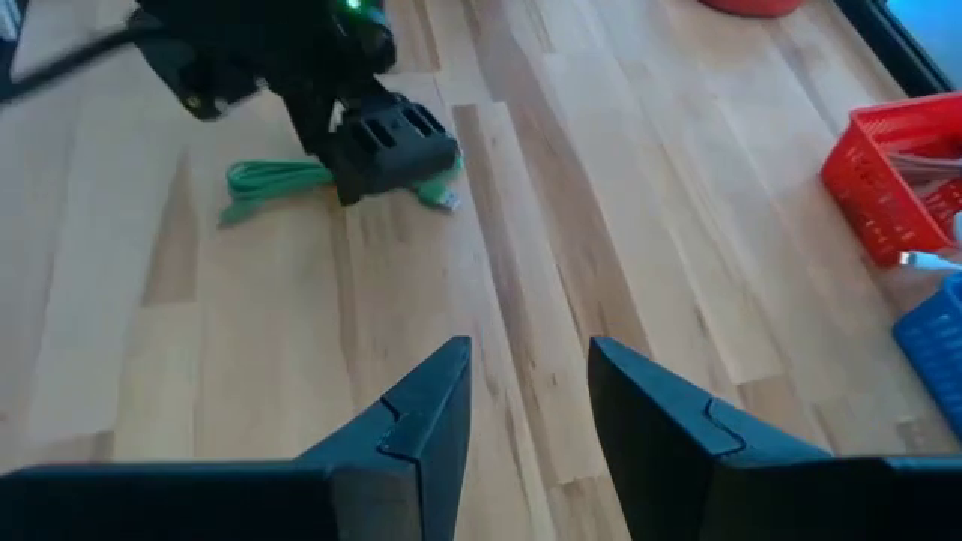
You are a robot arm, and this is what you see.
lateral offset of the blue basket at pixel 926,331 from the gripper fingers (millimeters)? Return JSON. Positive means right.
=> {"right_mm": 263}
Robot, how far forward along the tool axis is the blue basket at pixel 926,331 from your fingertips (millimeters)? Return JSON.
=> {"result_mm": 176}
